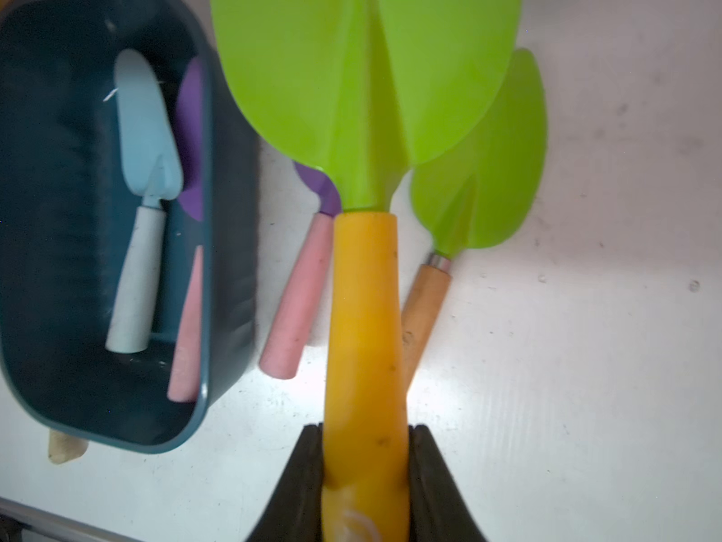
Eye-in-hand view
Q1. Range to the smaller shovel at <483, 165>?
A1. 0.19 m

Q2. Estimate the distance from the camera to the white table at <632, 329>.
A2. 0.18 m

Q3. which of the spot at pixel <518, 273> and the spot at pixel <361, 97> does the camera see from farther away
A3. The spot at pixel <518, 273>

